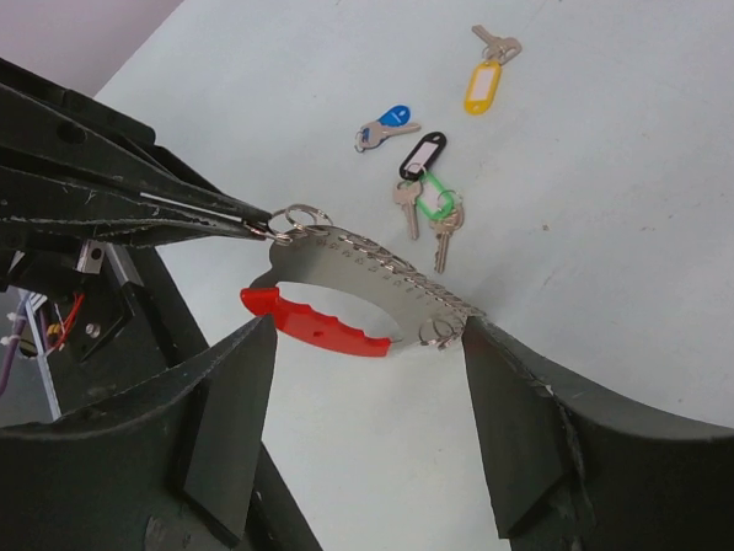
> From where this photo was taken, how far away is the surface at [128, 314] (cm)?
It's about 45.0 centimetres away.
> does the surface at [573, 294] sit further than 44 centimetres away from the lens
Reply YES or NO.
NO
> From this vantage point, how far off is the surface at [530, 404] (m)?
0.087 metres from the camera.
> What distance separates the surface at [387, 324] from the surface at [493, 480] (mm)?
approx 225 millimetres
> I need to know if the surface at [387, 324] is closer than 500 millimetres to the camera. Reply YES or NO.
YES
